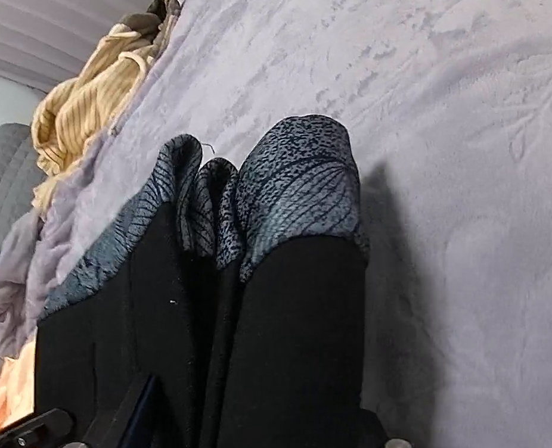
Taking depth into account, the point at (30, 165) and the point at (185, 441) are 1.957 metres apart.
The range from the camera to the point at (185, 441) is 0.093 metres.
The camera depth at the point at (30, 165) is 1.573 metres.
The point at (229, 419) sits 0.083 metres from the camera.
The distance from the camera to the point at (409, 42) is 0.172 metres.
The point at (154, 289) lies at roughly 0.125 metres from the camera.
